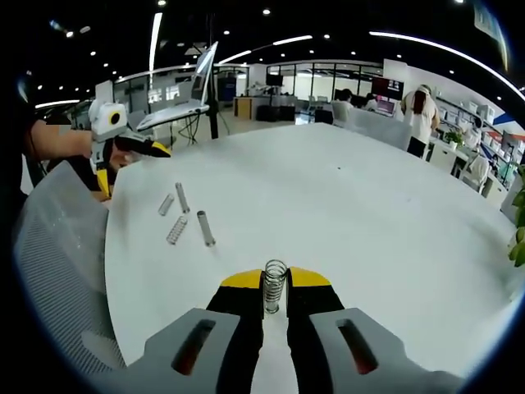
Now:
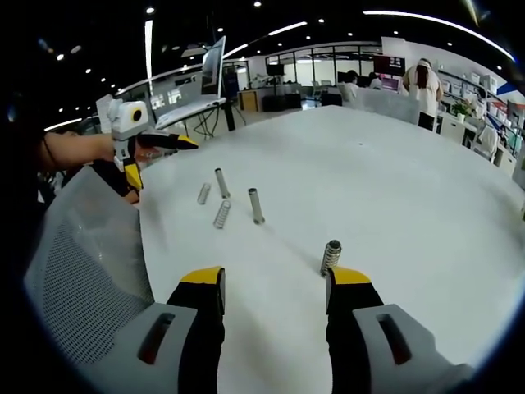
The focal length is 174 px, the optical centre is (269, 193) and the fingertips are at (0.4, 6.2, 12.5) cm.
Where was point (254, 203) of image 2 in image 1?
[203, 225]
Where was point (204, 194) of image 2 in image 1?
[166, 205]
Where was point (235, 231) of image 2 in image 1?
[185, 249]
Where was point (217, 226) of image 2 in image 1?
[170, 242]
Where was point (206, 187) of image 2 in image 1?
[170, 198]
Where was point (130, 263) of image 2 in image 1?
[93, 261]
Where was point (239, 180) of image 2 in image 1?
[202, 194]
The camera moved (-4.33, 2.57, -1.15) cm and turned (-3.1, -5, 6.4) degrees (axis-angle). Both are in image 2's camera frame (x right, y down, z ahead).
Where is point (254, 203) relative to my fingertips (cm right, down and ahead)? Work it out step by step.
Same point in image 1: (203, 225)
Lens distortion: too large to triangulate
Depth by eye: about 23.6 cm
Right of the camera = (x - centre x) * depth / focal length = (254 - 269) * 23.6 / 174 = -2.0 cm
Down from the camera = (y - centre y) * depth / focal length = (203 - 193) * 23.6 / 174 = 1.4 cm
Offset = (right, down, depth) - fingertips = (-2.0, 1.4, 23.6) - (0.4, 6.2, 12.5) = (-2.4, -4.8, 11.1) cm
If I closed now, would that point be between the fingertips? no
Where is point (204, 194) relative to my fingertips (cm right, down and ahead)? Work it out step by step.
Same point in image 1: (166, 205)
Lens distortion: too large to triangulate
Depth by eye: about 32.7 cm
Right of the camera: about -12.8 cm
Down from the camera: about 0.3 cm
Offset = (right, down, depth) - fingertips = (-12.8, 0.3, 32.7) - (0.4, 6.2, 12.5) = (-13.2, -5.9, 20.2) cm
If I closed now, would that point be between the fingertips? no
